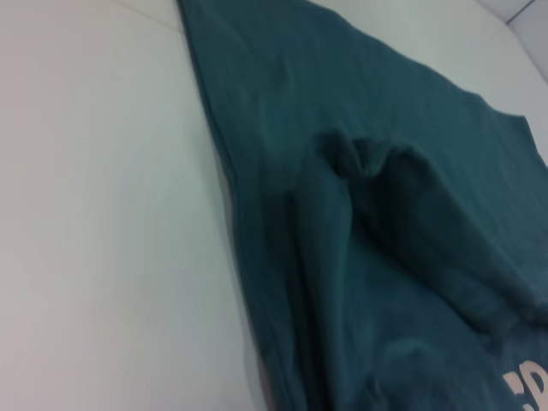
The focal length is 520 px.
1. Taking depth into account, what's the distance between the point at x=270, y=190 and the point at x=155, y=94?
0.079 m
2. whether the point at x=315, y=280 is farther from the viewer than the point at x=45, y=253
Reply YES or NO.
YES
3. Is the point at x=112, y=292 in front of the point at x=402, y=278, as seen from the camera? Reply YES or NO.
YES
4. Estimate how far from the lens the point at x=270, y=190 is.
0.283 m
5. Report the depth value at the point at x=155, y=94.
0.276 m
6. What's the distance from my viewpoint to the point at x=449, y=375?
0.290 m
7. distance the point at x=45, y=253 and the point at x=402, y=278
0.203 m
